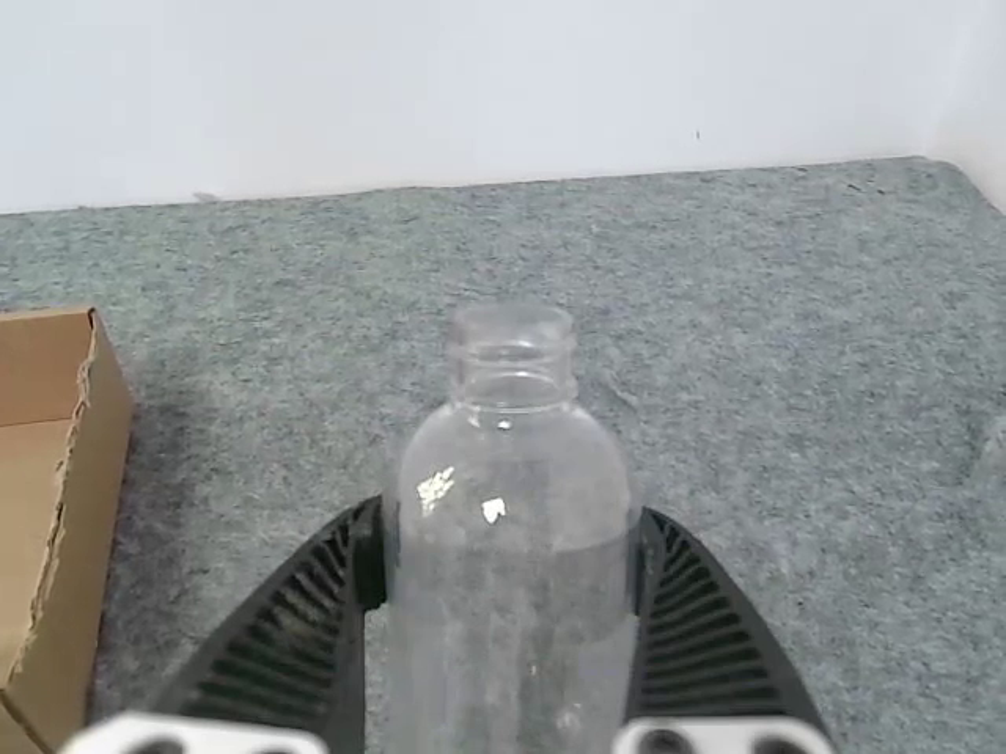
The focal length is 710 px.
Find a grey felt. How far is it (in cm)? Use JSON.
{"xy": [794, 336], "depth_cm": 34.7}
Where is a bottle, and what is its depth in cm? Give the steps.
Location: (511, 511)
Endpoints: (385, 529), (637, 529)
Span in pixels = 637 - 385 = 252 px
Physical span ≈ 4.2 cm
Depth = focal length · physical span / span in pixels = 710 · 4.2 / 252 = 11.8 cm
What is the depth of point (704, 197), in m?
0.440
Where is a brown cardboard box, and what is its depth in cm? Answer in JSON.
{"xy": [65, 498], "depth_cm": 20.3}
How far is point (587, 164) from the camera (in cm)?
44.4
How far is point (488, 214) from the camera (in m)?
0.410
